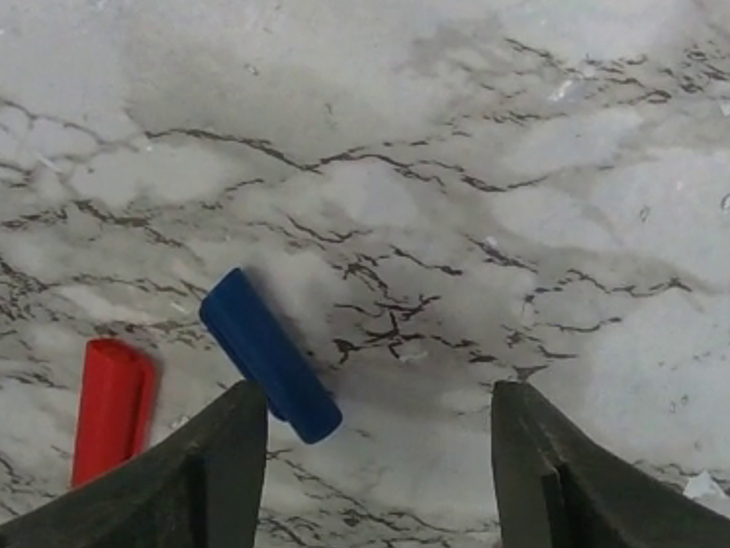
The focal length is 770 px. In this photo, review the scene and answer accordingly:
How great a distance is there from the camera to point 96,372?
0.170m

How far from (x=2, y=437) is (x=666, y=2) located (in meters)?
0.177

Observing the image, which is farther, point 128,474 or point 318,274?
point 318,274

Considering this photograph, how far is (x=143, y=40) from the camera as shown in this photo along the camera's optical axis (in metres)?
0.163

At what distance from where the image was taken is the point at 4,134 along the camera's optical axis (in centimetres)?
16.9

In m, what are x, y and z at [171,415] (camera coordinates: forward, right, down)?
(0.182, -0.045, 0.033)

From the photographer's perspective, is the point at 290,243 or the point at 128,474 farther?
the point at 290,243

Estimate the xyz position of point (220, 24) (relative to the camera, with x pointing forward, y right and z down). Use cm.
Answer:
(16.2, -2.9, -5.1)

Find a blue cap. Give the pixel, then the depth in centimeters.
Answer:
[271, 357], 16.7 centimeters

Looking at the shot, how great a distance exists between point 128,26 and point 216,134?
0.090 ft

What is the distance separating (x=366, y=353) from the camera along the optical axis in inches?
6.93

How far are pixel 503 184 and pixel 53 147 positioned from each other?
0.097m

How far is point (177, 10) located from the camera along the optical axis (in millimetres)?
161

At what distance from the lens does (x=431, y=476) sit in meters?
0.182

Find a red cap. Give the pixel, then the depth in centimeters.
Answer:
[114,410], 17.2 centimeters

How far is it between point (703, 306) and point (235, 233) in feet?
0.348

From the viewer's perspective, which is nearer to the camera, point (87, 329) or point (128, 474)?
point (128, 474)

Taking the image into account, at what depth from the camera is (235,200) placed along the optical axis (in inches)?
6.67

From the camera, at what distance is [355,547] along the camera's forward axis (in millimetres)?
187
